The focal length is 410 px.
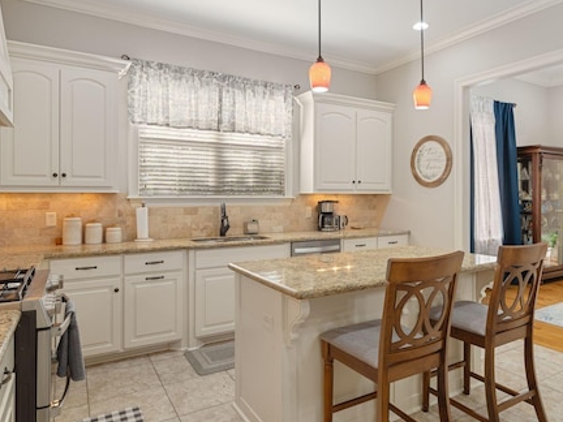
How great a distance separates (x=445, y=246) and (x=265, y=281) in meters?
2.87

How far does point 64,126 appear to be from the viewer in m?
3.37

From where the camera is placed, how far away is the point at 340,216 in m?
4.91

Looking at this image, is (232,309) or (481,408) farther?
(232,309)

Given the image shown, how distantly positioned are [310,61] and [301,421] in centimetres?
384

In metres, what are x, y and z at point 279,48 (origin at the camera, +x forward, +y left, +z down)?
(4.49, 0.01, -1.81)

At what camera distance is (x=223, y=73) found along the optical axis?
422cm

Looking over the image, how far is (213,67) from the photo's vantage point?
13.8ft

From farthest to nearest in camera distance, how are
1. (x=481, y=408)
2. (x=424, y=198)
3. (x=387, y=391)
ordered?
1. (x=424, y=198)
2. (x=481, y=408)
3. (x=387, y=391)

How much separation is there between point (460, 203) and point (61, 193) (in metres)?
3.71

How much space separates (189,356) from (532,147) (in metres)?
5.24

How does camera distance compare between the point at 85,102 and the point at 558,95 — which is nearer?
the point at 85,102

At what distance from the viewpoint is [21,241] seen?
3.51 meters

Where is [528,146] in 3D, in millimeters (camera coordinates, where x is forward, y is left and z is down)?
(5624, -3598, -940)

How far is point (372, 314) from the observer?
2.34 m

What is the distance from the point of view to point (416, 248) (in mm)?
3118

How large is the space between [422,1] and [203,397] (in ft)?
11.7

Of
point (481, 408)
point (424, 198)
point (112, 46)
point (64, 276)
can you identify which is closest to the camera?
point (481, 408)

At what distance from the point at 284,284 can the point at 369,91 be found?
3956 mm

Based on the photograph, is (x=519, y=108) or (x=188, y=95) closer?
(x=188, y=95)

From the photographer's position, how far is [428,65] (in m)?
4.39

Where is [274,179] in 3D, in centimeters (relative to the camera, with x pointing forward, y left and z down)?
(457, 7, -36)

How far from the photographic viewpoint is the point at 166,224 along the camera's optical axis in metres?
4.05
